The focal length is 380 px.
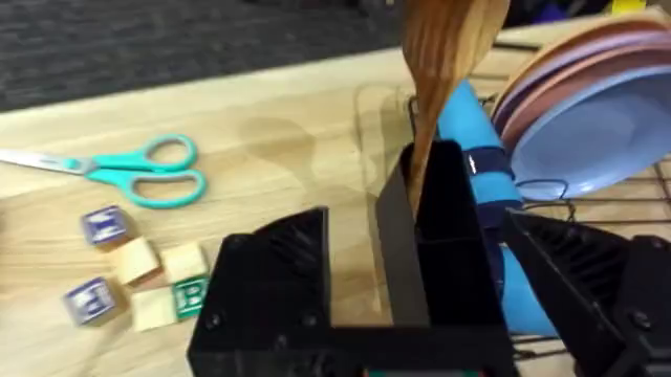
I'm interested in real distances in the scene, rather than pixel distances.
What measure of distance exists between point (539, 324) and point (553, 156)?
0.179m

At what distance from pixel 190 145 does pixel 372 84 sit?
0.221 m

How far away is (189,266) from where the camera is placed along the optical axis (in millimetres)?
324

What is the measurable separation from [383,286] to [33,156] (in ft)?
1.155

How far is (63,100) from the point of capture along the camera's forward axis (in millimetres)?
1263

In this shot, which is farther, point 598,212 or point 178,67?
point 178,67

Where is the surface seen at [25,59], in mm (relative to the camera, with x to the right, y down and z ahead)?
(-1037, -451, 1289)

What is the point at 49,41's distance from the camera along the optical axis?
133.0 centimetres

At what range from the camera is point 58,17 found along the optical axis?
136.9cm

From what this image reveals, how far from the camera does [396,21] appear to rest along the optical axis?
167.6cm

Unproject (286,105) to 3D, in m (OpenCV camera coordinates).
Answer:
(-0.051, -0.098, 0.427)

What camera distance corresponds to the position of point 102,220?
32.2cm

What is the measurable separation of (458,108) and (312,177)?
0.526 feet

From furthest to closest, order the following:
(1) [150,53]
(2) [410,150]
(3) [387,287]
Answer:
(1) [150,53]
(3) [387,287]
(2) [410,150]

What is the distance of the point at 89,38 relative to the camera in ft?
4.472

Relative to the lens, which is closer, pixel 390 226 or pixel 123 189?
pixel 390 226

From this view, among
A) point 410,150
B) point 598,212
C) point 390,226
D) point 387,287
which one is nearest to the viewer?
point 410,150

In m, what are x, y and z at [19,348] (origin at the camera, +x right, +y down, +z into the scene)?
(-0.253, 0.126, 0.308)

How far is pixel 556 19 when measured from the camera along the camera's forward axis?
1589mm

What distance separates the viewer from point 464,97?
0.372 m

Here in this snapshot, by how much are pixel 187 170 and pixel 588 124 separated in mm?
391

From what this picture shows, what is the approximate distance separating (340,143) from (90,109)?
25.5 cm
